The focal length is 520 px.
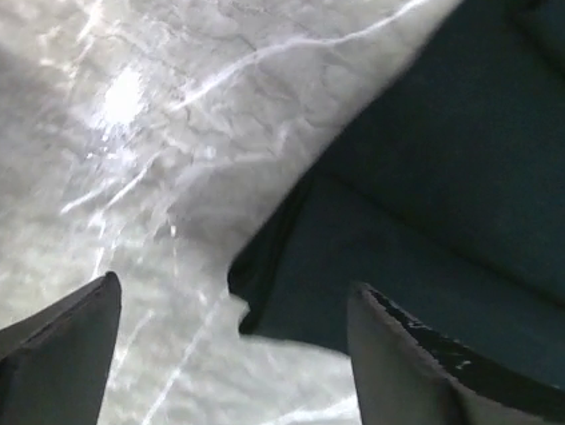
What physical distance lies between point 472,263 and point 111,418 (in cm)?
16.6

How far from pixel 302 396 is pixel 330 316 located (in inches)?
1.77

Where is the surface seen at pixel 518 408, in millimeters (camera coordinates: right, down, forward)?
(29, 24, 64)

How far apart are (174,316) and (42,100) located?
0.092 meters

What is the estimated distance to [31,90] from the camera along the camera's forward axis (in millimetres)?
160

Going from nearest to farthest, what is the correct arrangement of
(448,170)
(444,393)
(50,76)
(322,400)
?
(444,393) < (50,76) < (448,170) < (322,400)

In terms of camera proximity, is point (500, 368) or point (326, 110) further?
point (326, 110)

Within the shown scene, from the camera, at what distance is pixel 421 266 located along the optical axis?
196mm

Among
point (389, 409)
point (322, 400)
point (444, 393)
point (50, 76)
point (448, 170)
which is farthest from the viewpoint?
point (322, 400)

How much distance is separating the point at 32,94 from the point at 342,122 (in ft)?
0.324

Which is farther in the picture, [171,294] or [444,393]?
[171,294]

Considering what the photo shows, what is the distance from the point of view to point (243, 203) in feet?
0.596

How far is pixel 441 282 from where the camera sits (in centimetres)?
19.9

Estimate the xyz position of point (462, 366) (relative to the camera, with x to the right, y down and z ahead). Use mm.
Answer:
(29, 25, 86)

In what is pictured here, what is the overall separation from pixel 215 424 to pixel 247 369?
3.6 cm

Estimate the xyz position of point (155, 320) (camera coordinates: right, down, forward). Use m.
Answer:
(-0.050, 0.042, 0.202)

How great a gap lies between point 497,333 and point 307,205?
0.094 metres

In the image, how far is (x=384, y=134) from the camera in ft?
0.568

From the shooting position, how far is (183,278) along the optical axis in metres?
0.194

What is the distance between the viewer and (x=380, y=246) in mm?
192

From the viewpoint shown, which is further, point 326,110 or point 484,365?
point 326,110

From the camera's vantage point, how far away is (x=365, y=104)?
0.169m

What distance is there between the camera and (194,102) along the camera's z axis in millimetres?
165
